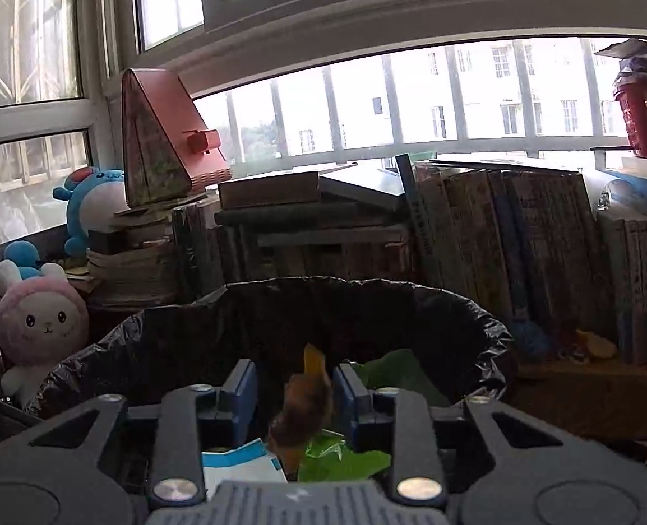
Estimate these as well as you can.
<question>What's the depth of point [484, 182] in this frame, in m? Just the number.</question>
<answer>0.456</answer>
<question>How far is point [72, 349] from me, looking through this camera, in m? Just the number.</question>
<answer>0.574</answer>
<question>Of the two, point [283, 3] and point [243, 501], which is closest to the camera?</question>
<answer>point [243, 501]</answer>
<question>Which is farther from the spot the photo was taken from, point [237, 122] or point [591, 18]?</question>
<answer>point [237, 122]</answer>
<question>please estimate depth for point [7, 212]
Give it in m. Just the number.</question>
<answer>0.693</answer>
